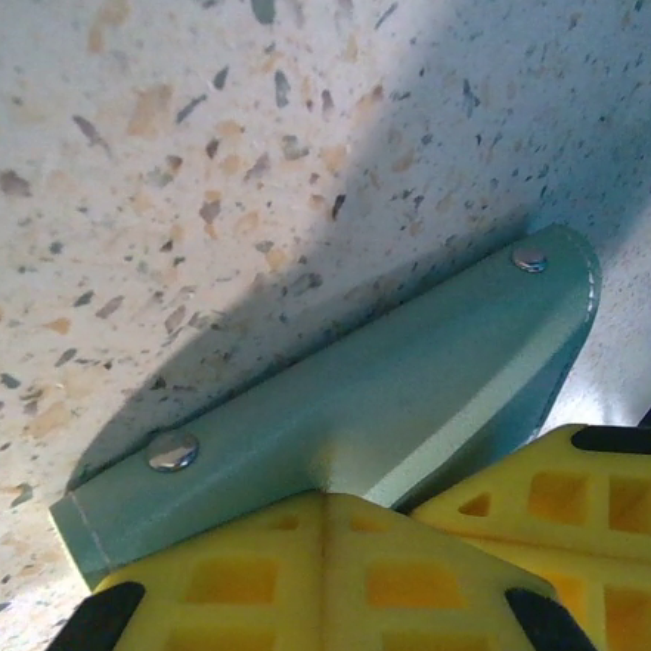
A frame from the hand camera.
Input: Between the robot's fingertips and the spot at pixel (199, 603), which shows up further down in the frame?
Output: The spot at pixel (199, 603).
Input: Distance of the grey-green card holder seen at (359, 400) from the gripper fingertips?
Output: Around 0.023 meters.
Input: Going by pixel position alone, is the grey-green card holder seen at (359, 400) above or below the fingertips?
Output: Above.
